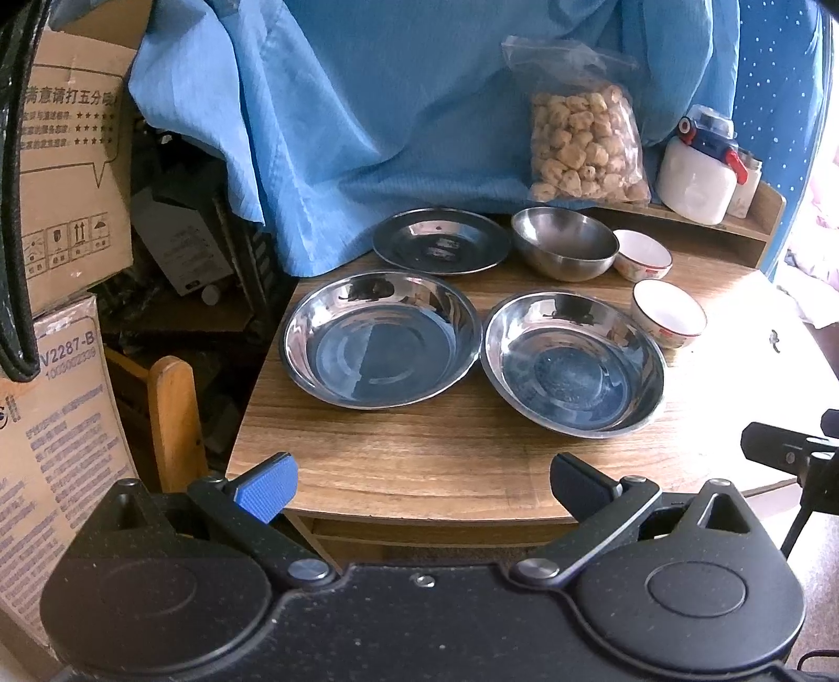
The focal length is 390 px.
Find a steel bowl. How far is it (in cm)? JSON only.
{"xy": [383, 339], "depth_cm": 35.3}
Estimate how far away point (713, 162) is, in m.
0.35
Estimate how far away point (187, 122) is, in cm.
19.2
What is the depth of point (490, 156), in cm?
46.2
